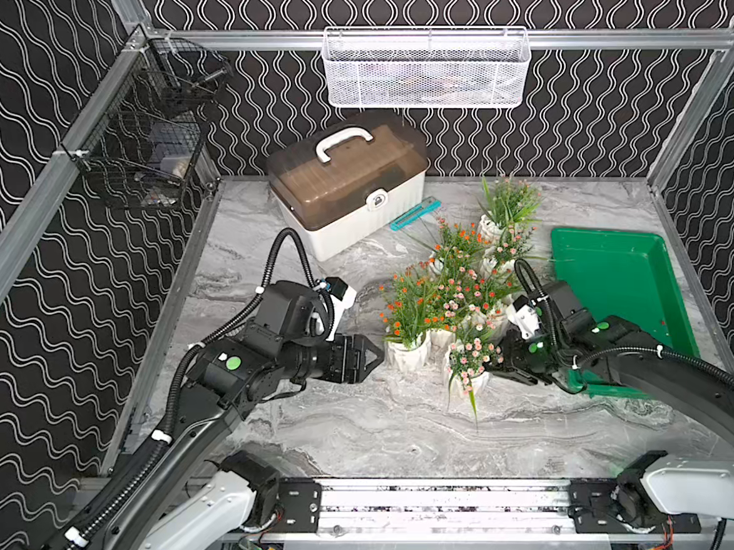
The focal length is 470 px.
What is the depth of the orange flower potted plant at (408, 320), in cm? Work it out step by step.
True span ≈ 19.1 cm
Opposite edges: (408, 268), (408, 371)
Span in the image = 371 - 268 = 103 px
Depth = focal length · true span / span in the image = 470 · 19.1 / 103 = 87.2 cm
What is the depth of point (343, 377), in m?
0.634
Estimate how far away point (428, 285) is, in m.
0.856
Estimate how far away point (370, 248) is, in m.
1.090
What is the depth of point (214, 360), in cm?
51.9
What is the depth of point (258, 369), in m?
0.515
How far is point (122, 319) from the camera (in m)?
0.895
